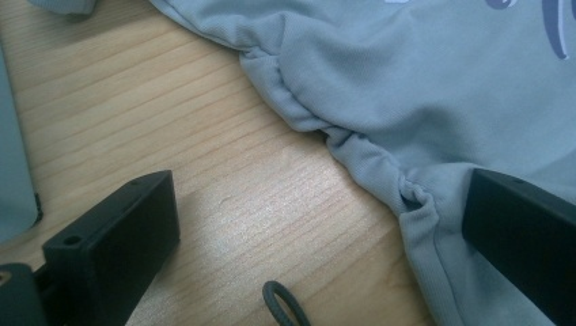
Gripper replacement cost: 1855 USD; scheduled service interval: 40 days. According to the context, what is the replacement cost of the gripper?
1855 USD

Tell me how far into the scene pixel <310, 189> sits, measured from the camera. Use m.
0.105

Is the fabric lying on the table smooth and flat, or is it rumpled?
The fabric is rumpled, with its edge bunched into folds.

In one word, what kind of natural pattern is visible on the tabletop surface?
Woodgrain

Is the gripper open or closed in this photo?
It is open.

